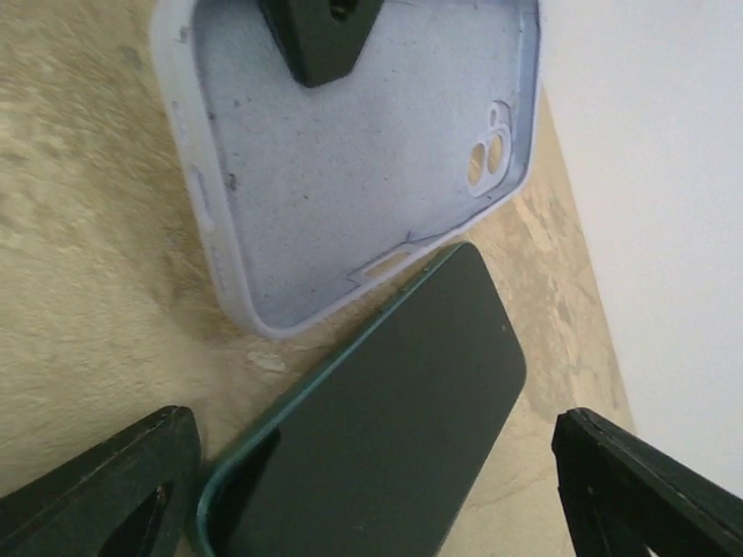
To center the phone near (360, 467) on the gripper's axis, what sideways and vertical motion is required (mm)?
left by 4 millimetres; down by 30 millimetres

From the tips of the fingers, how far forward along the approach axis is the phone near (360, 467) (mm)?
17 millimetres

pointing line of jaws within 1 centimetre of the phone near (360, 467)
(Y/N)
N

